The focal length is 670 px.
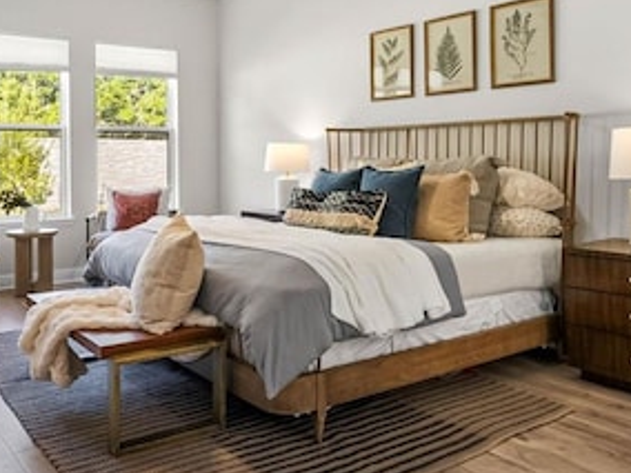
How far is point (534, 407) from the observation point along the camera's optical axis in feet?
10.5

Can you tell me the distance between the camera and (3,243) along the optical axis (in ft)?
19.2

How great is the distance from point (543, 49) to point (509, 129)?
0.53 m

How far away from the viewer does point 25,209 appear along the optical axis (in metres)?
5.54

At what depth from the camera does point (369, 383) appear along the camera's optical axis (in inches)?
118

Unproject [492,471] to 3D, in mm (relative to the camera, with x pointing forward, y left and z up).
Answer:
(2585, -645, -857)

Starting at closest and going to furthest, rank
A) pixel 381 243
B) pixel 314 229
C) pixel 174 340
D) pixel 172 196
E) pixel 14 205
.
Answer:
pixel 174 340, pixel 381 243, pixel 314 229, pixel 14 205, pixel 172 196

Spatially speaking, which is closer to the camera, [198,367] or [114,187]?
[198,367]

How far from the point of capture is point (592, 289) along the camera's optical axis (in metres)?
3.45

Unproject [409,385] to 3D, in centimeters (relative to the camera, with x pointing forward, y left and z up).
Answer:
(341, -46, -72)

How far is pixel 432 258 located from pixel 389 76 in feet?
7.42

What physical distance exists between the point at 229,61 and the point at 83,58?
1.50 metres

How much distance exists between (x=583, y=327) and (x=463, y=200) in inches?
34.9

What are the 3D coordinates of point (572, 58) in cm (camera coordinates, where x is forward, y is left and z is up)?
(397, -152, 107)

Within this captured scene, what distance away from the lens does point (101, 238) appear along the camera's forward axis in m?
5.37

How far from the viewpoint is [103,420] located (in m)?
2.98

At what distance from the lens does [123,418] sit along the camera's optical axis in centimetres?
304

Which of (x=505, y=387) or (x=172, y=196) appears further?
(x=172, y=196)

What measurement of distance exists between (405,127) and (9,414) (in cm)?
324

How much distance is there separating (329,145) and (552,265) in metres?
2.43

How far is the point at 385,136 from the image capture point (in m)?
5.15

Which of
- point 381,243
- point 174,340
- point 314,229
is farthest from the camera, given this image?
point 314,229

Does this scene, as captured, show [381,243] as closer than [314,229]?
Yes
